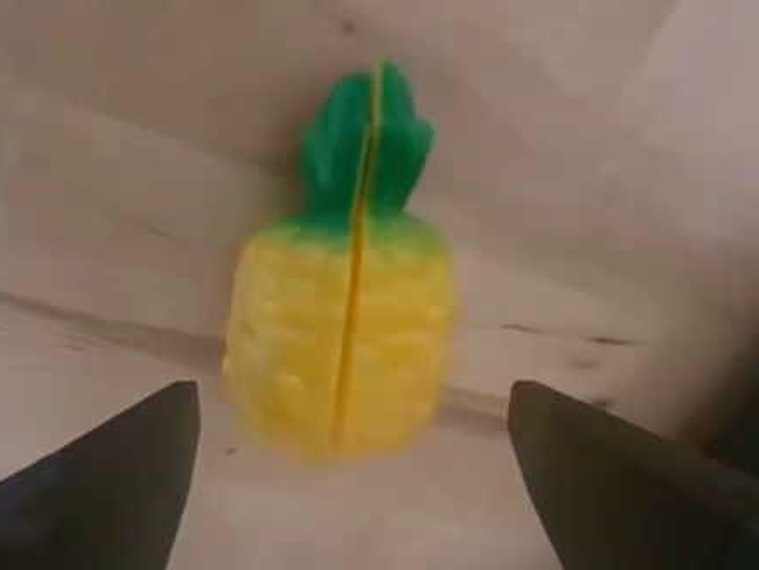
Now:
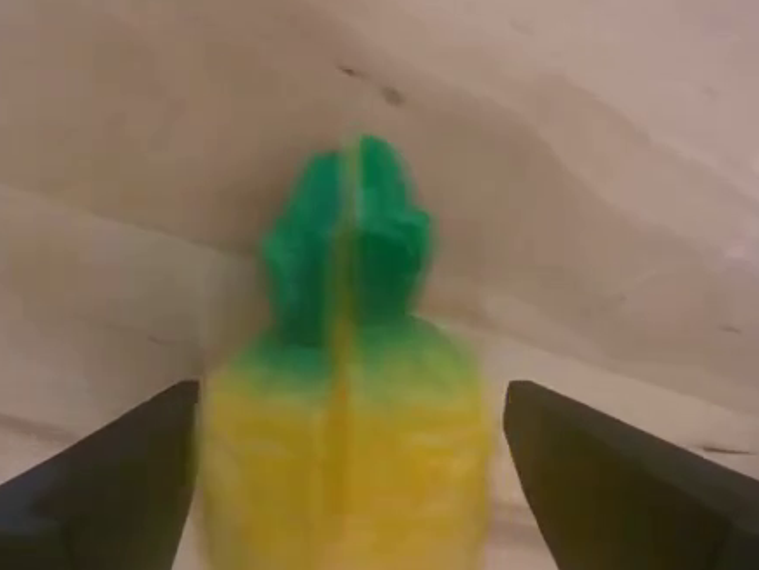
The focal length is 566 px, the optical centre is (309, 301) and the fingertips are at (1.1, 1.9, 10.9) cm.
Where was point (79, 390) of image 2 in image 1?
[96, 278]
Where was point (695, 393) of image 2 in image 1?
[587, 290]
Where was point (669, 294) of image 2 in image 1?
[564, 205]
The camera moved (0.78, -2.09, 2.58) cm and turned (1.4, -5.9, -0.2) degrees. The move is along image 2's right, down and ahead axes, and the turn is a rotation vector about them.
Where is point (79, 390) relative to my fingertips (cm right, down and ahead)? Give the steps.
In image 1: (96, 278)
Lens distortion: small
With the camera's turn undone = (96, 278) rotated by (-1.4, 5.9, 0.2) degrees = (160, 292)
Parallax in y = 292 − 390 = -98 px
Pixels from centre = 292 − 301 = -9 px
Depth = (focal length × move down − pixels from centre × move ahead) ÷ parallax = (566 × (-2.09) − (-9) × 2.58) ÷ (-98) = (-1182.94 − (-23.22)) ÷ (-98) = -1159.72 ÷ (-98) = 11.8 cm
Right of the camera = (x − centre x) × depth ÷ focal length = (79 − 309) × 11.8 ÷ 566 = -4.8 cm
Down from the camera = (y − centre y) × depth ÷ focal length = (390 − 301) × 11.8 ÷ 566 = 1.9 cm
From the fingertips = (right, down, depth) − fingertips = (-4.8, 1.9, 11.8) − (1.1, 1.9, 10.9) = (-5.9, 0.0, 0.9) cm
Between the fingers? no
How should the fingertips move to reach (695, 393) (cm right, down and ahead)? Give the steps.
In image 1: (587, 290)
Lens distortion: small
With the camera's turn undone = (587, 290) rotated by (-1.4, 5.9, 0.2) degrees = (663, 305)
Parallax in y = 305 − 393 = -88 px
Pixels from centre = 305 − 301 = 4 px
Depth = (focal length × move down − pixels from centre × move ahead) ÷ parallax = (566 × (-2.09) − 4 × 2.58) ÷ (-88) = (-1182.94 − 10.32) ÷ (-88) = -1193.26 ÷ (-88) = 13.6 cm
Right of the camera = (x − centre x) × depth ÷ focal length = (695 − 309) × 13.6 ÷ 566 = 9.3 cm
Down from the camera = (y − centre y) × depth ÷ focal length = (393 − 301) × 13.6 ÷ 566 = 2.2 cm
From the fingertips = (right, down, depth) − fingertips = (9.3, 2.2, 13.6) − (1.1, 1.9, 10.9) = (8.2, 0.3, 2.7) cm
Between the fingers? no
